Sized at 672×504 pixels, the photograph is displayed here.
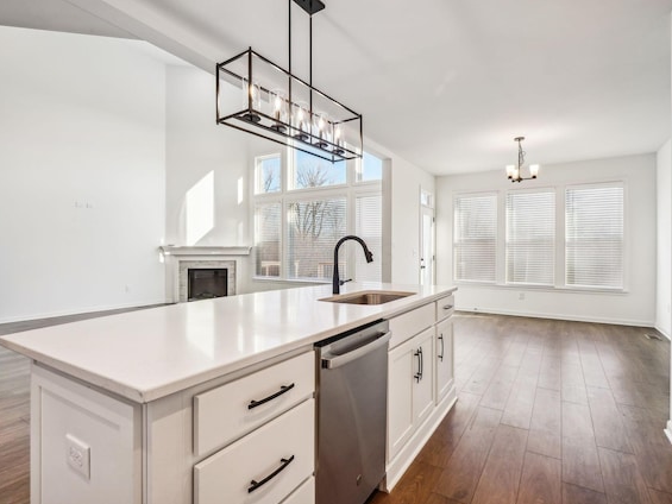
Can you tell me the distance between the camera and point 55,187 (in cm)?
589

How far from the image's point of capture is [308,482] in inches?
49.5

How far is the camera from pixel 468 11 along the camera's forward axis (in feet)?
7.81

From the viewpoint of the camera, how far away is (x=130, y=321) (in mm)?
1405

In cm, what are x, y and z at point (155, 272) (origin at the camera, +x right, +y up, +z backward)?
(-367, -42, -735)

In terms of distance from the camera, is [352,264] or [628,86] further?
[352,264]

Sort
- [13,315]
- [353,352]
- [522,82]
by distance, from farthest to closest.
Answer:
[13,315] > [522,82] > [353,352]

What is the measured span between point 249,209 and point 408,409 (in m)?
7.03

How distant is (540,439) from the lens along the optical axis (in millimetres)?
2364

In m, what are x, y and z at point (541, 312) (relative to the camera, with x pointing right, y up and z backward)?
(3.48, -1.02, -6.48)

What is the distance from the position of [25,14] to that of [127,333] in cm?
304

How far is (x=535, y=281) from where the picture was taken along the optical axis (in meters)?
6.54

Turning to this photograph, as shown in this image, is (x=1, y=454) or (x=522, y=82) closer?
(x=1, y=454)

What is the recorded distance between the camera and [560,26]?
8.37 ft

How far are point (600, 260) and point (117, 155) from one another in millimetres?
8493

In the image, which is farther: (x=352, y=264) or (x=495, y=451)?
(x=352, y=264)

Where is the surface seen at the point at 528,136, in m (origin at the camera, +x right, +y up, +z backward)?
(2.47, 1.49, -4.90)

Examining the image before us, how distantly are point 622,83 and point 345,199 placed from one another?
4.43 metres

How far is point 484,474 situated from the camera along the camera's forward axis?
6.53 feet

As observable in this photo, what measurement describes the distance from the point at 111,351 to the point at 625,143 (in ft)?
21.0

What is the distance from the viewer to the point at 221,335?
47.2 inches

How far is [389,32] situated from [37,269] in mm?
6230

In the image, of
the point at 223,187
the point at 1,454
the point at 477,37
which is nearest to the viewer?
the point at 1,454
